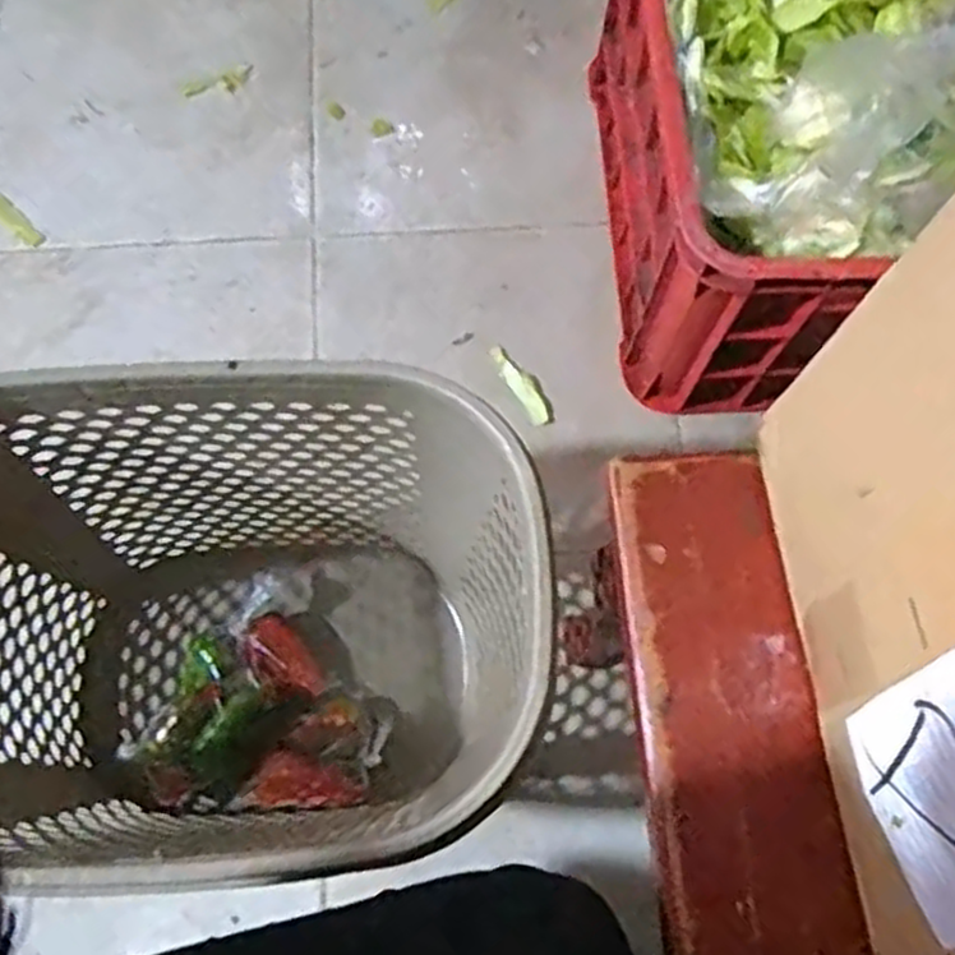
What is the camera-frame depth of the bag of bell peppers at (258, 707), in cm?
88.0
